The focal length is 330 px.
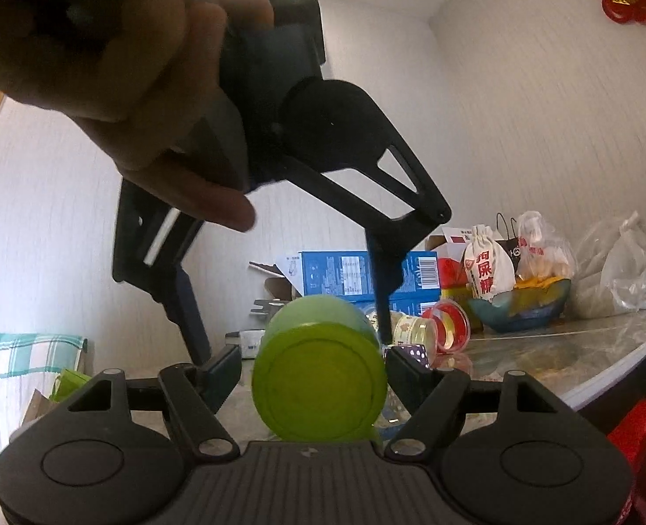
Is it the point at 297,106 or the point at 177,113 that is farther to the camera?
the point at 297,106

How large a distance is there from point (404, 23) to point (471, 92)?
0.57 m

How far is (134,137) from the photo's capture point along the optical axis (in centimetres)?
8.1

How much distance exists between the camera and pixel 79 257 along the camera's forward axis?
0.74 meters

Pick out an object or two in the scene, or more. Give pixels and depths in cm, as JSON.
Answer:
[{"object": "green cup", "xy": [321, 376], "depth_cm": 11.1}]

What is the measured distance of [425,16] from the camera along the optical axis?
138.6 centimetres

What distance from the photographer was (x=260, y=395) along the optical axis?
0.366 ft

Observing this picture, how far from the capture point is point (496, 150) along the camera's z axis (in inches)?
43.42

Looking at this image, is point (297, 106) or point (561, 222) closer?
point (297, 106)

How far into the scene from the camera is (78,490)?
0.03 meters

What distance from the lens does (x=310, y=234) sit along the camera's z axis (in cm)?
93.4

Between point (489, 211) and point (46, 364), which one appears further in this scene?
point (489, 211)

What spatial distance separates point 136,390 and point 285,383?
0.173 feet

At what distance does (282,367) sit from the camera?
0.11 m

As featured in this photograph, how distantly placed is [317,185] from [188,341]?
10.5cm

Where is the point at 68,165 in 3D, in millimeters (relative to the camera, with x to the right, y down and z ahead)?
(-807, -321, 774)

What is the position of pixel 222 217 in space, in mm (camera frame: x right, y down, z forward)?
(-37, -16, 115)

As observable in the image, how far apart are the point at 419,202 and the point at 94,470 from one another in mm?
149
